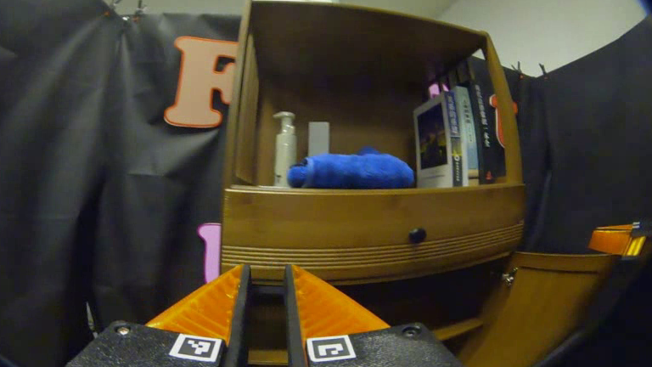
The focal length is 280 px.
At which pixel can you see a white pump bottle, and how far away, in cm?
(283,147), 59.6 cm

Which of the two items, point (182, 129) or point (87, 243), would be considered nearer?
point (87, 243)

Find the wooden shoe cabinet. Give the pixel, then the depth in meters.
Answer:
(323, 230), 0.371 meters

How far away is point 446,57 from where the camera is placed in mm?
618

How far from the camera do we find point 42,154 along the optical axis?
326 millimetres

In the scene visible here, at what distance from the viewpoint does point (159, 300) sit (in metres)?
0.586

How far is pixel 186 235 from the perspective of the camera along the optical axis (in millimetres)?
655

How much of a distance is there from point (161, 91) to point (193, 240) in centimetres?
51.2

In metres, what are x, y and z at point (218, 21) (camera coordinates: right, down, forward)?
(-0.366, -0.653, 0.752)

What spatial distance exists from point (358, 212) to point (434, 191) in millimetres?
129

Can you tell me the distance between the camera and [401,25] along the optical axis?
1.658 feet

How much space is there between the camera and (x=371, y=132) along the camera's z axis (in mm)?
786

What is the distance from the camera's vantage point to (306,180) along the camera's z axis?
40.4 centimetres

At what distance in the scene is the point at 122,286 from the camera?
20.24 inches

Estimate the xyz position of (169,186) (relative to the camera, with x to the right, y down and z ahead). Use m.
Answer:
(-0.406, 0.022, 0.629)

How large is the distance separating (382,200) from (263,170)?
1.412 feet

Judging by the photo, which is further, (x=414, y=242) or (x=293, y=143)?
(x=293, y=143)

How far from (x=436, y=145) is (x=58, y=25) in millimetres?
1048

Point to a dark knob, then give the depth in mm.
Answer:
(418, 234), 381 mm

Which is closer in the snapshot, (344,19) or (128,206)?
(344,19)

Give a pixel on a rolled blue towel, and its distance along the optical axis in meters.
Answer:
(353, 170), 0.409 meters
